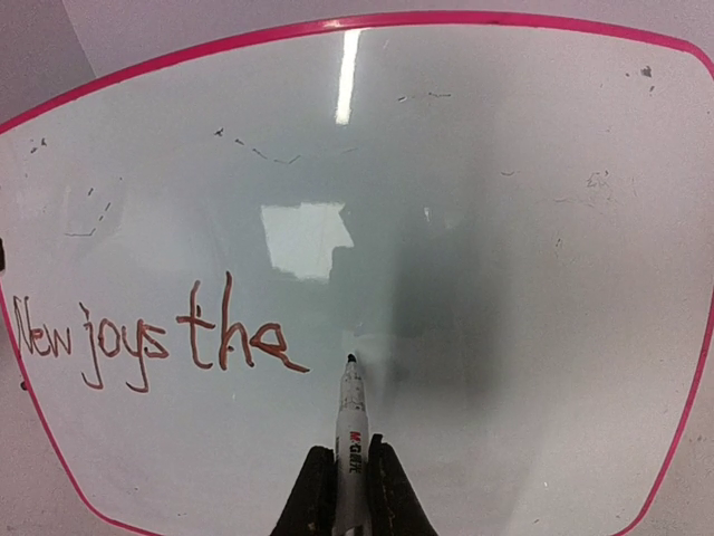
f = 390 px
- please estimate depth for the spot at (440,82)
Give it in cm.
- 12.7 centimetres
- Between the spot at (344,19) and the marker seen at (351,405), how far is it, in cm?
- 13.9 centimetres
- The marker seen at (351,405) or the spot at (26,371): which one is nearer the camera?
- the marker seen at (351,405)
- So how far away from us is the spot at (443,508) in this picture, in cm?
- 17.8 centimetres
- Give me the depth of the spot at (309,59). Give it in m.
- 0.129 metres
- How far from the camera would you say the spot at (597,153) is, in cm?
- 12.8 centimetres
